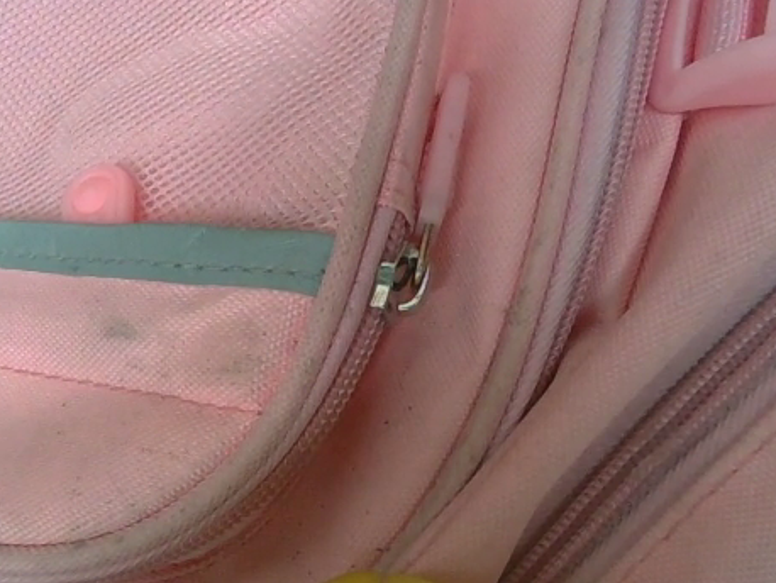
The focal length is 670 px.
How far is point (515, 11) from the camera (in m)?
0.100
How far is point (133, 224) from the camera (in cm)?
11.5
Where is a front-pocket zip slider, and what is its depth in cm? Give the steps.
Location: (402, 282)
Edges: (394, 310), (462, 73)
Apparent span = sqrt((462 - 394)^2 + (310 - 73)^2) = 247 px
True span ≈ 3.8 cm
Depth = focal length * true span / apparent span = 670 * 3.8 / 247 = 10.3 cm
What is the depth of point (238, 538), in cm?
10.3
